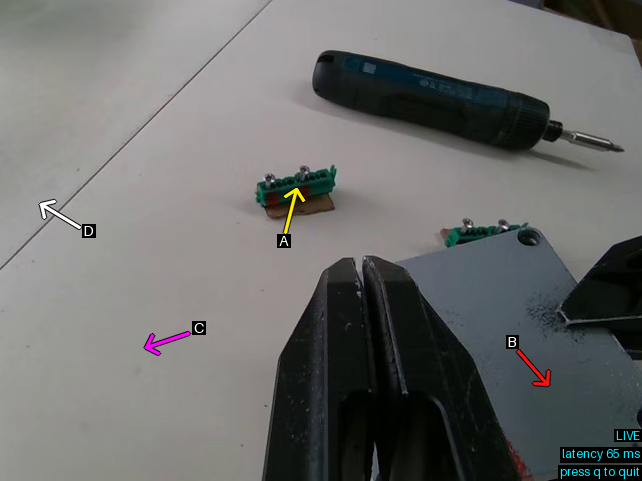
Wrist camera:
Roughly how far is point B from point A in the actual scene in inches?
6.1in.

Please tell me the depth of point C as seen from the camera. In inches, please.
6.9in.

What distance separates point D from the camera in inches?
8.3in.

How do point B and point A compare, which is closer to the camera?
Point B.

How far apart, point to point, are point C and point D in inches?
4.2in.

